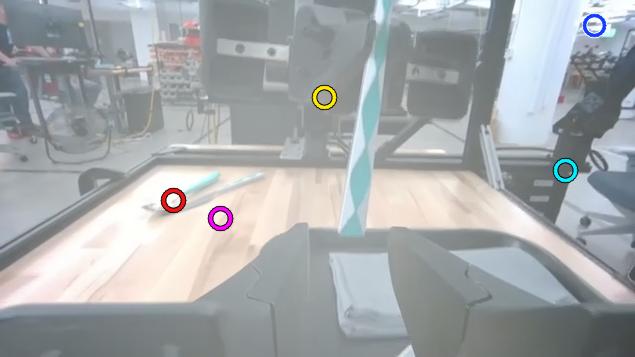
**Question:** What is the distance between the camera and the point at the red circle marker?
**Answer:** ~55.3 cm

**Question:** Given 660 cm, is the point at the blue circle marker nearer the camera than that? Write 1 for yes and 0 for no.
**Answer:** 1

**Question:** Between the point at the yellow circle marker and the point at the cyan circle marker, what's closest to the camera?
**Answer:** the point at the yellow circle marker

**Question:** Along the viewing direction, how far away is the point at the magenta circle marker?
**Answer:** ~50.2 cm

